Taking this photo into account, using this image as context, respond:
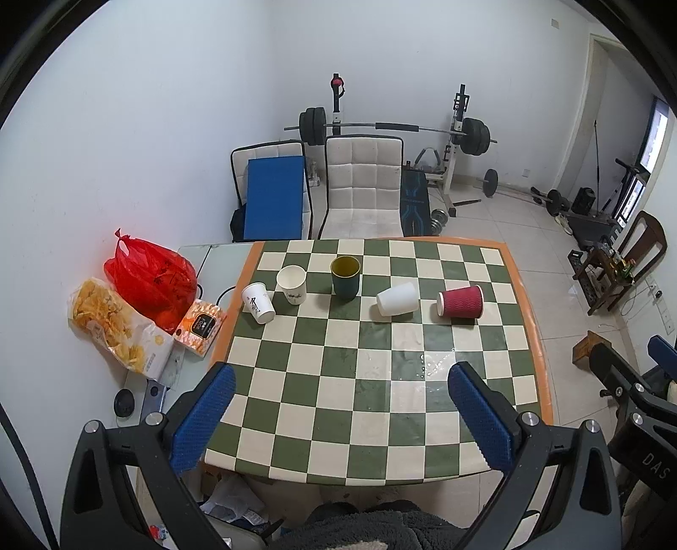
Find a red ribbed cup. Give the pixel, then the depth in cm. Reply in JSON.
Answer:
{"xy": [460, 301], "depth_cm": 59.1}

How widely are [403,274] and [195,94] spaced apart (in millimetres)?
1108

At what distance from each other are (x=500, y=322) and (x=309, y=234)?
3.363ft

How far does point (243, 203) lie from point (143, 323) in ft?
3.379

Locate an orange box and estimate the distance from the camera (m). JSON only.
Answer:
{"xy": [201, 324], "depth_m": 0.597}

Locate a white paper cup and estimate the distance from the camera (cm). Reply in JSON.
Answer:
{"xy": [292, 284], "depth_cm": 62.1}

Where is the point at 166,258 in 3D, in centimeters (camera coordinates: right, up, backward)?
(-50.4, 8.4, -62.9)

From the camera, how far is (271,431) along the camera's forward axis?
0.487 m

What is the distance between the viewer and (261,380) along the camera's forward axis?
22.03 inches

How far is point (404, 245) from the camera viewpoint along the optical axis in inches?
31.76

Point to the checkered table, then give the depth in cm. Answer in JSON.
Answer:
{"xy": [381, 381], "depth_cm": 55.3}

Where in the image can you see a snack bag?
[114,324]

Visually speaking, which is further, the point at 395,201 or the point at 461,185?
the point at 461,185

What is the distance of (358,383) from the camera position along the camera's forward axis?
55.4cm

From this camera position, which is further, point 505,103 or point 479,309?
point 505,103

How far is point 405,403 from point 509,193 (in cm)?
289.0

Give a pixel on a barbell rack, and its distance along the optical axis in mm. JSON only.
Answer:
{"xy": [397, 127], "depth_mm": 1694}

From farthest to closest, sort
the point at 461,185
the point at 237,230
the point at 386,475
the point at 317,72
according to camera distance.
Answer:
the point at 461,185
the point at 317,72
the point at 237,230
the point at 386,475

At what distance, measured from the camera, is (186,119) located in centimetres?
73.7

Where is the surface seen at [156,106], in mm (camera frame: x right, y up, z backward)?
(-632, 618, -552)

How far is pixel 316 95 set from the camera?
1.756 m

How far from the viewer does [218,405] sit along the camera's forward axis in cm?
9.8

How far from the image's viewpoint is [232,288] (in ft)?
2.395
